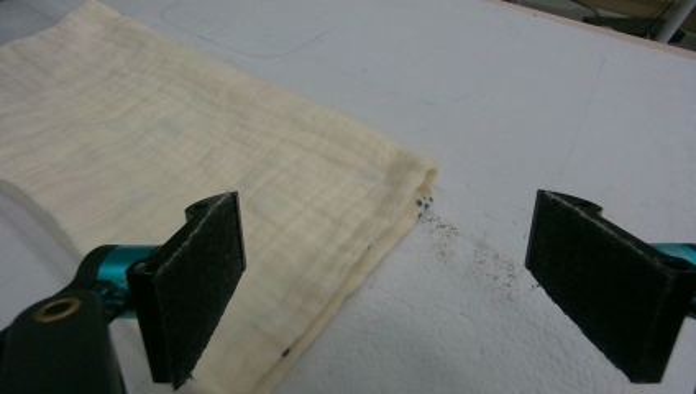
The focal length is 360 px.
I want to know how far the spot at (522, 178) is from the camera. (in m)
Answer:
about 0.195 meters
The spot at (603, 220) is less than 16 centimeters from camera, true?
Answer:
yes
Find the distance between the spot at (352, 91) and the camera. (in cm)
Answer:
about 24.5 centimeters
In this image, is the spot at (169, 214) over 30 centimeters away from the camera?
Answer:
no
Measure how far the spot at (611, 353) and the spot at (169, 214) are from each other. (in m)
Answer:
about 0.171 meters
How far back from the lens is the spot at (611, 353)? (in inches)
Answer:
about 2.8 inches
